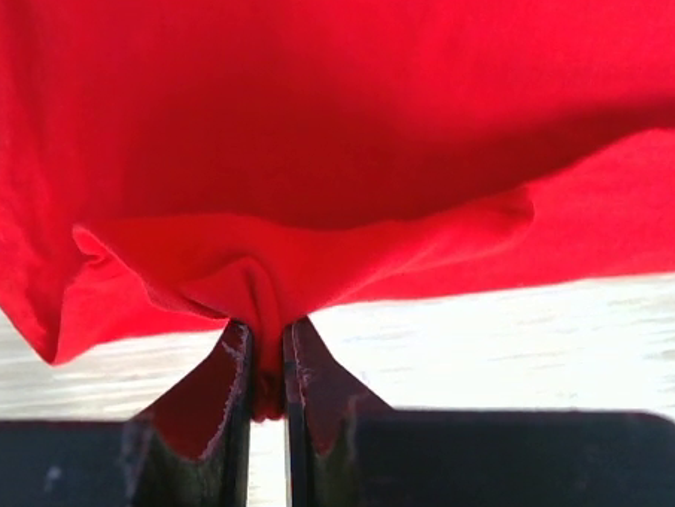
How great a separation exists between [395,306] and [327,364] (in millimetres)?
234

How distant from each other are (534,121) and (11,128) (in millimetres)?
237

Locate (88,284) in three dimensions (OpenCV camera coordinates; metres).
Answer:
(-0.124, 0.015, 0.281)

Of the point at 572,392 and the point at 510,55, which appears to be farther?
the point at 572,392

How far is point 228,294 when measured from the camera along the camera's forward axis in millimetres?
145

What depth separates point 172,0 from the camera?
227 mm

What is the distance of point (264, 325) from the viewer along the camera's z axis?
0.442 feet

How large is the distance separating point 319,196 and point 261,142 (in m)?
0.039

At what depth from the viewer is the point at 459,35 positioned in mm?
253

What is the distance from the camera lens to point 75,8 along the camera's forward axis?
22.2cm

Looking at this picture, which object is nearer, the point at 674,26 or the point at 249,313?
the point at 249,313

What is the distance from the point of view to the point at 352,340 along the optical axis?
341 millimetres

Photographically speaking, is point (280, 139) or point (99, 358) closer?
point (280, 139)

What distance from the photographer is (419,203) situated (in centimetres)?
29.4

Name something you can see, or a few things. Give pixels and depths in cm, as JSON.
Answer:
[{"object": "red cloth", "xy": [285, 76], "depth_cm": 25.0}]

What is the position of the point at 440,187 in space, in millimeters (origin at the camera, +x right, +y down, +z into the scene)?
(50, -33, 292)

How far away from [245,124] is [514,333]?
0.204m

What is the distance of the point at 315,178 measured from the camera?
0.912 feet
